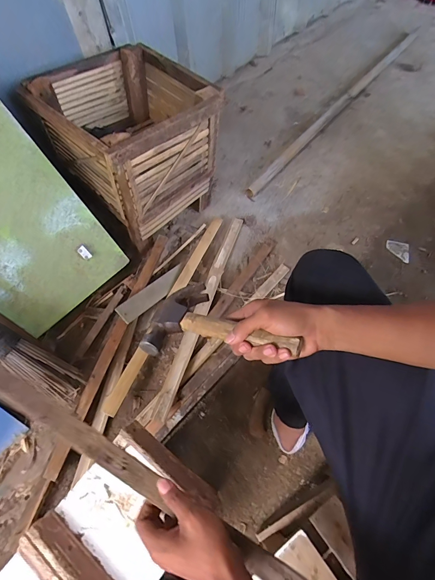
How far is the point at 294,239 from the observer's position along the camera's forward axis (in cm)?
103.9

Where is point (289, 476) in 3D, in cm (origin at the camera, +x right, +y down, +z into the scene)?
(17.1, 44.2, 75.3)

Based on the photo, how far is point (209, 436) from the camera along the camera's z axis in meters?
0.785

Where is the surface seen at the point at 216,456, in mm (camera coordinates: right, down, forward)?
(-1, 398, 766)

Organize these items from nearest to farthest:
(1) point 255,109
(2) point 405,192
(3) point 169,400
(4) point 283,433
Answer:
(4) point 283,433 < (3) point 169,400 < (2) point 405,192 < (1) point 255,109

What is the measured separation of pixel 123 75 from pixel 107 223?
0.412 meters

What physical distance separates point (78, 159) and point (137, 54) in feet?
1.077

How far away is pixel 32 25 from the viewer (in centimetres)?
78.9

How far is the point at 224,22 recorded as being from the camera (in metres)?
1.080

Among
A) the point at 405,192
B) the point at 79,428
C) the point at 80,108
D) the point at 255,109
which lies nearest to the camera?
the point at 79,428

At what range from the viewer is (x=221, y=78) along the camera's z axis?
4.324 feet

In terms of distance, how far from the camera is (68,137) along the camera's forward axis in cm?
77.0

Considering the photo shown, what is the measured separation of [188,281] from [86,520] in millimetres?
633

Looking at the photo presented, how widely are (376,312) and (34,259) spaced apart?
774 millimetres

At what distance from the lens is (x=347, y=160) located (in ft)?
4.047

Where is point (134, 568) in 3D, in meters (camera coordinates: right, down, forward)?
(-0.113, 0.384, 0.445)

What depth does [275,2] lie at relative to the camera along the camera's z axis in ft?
3.718

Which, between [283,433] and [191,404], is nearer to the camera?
[283,433]

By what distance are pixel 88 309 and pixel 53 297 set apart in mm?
115

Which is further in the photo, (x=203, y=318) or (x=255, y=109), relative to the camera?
(x=255, y=109)

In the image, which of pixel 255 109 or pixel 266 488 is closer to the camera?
pixel 266 488

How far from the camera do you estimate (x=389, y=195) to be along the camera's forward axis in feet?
3.866

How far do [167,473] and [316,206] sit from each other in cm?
97.8
